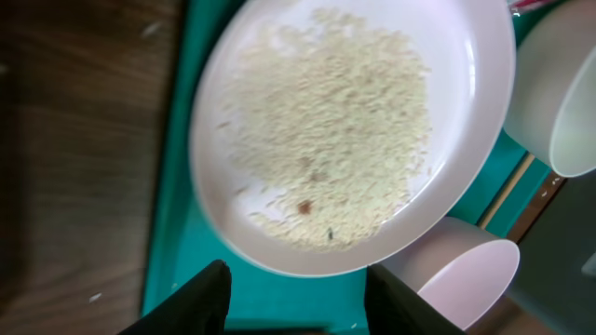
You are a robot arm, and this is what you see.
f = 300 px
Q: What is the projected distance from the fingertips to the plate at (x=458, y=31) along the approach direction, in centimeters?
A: 11.2 centimeters forward.
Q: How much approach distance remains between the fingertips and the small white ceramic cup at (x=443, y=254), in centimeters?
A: Roughly 8.8 centimeters ahead of the tips.
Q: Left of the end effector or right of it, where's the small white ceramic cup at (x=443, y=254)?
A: Should be right.
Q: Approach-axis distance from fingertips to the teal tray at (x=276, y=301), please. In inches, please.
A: Around 3.5 inches to go.
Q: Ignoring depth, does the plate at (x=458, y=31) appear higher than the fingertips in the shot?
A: Yes.
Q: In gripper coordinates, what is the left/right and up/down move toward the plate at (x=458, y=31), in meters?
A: Shift 0.089 meters right and 0.068 meters up.
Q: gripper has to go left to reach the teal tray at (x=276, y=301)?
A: Yes.
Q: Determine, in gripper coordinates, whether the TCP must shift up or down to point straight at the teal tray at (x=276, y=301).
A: Move the gripper down.
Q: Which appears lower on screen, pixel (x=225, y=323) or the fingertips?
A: In the image, pixel (x=225, y=323) appears lower than the fingertips.
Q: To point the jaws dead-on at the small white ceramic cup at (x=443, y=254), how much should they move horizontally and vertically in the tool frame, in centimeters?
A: It's 9.9 centimeters right and 7.1 centimeters down.
